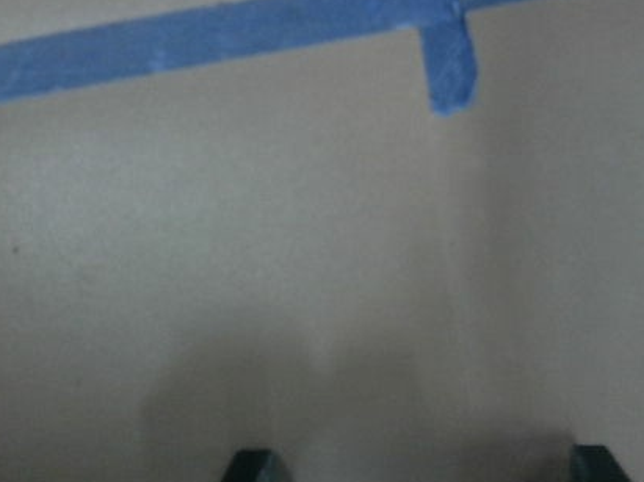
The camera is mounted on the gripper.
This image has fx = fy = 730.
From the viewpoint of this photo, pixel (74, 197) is 14 cm away.
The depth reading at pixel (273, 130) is 14 cm.
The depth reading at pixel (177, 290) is 14 cm.
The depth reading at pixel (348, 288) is 14 cm.
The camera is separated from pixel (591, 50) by 14 cm.
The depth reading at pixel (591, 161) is 14 cm.
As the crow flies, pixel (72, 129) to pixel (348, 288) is 6 cm.
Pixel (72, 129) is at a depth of 14 cm.
